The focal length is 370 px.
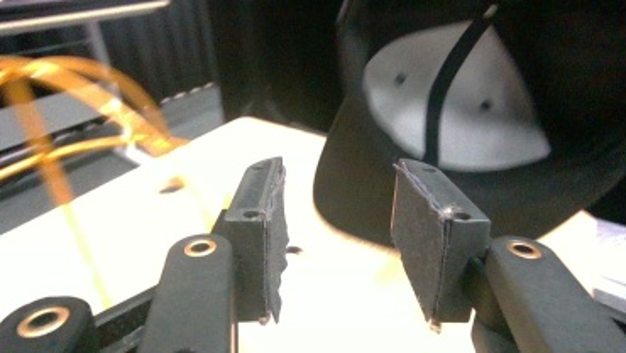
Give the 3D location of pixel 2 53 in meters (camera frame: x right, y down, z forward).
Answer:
(-1.369, -0.545, 1.584)

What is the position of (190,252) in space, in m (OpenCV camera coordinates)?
(-0.023, 0.014, 0.067)

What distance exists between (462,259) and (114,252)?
0.438 meters

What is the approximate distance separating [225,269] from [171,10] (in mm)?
2588

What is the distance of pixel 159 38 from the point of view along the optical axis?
2.243 meters

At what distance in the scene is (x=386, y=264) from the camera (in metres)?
0.399

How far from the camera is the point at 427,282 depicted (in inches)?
3.29

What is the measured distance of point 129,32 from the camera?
2082mm

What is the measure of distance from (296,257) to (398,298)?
11.7cm

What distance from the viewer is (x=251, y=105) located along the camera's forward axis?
1667 mm

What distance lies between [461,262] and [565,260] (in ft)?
1.330

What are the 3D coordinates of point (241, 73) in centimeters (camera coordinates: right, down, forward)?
(-31.3, -44.8, 159.1)

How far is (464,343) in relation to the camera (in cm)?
31.6

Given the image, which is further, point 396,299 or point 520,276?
point 396,299

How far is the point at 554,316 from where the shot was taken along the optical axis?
5.3cm

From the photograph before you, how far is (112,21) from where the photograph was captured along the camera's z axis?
1.995 metres

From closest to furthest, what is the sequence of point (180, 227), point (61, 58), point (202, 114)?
point (180, 227) → point (61, 58) → point (202, 114)

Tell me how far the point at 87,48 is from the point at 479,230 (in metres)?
2.138

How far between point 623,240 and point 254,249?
50.9 cm

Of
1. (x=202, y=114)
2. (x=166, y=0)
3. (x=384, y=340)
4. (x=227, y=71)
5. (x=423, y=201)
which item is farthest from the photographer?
(x=202, y=114)

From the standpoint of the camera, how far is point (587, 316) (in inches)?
2.10

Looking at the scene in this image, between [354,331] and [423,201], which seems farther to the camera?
[354,331]

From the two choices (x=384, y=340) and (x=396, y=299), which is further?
(x=396, y=299)
